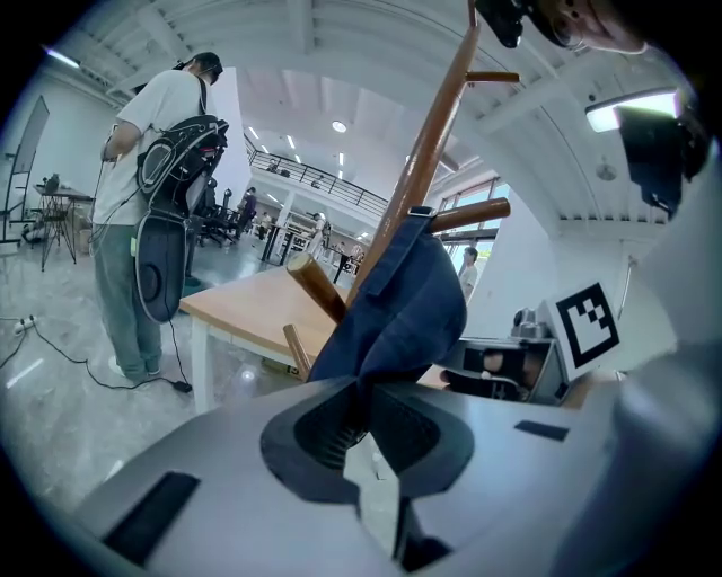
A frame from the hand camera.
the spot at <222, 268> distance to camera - 1.9 metres
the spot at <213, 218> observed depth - 2.5 metres
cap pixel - <395, 305>
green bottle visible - N
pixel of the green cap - green cap not found
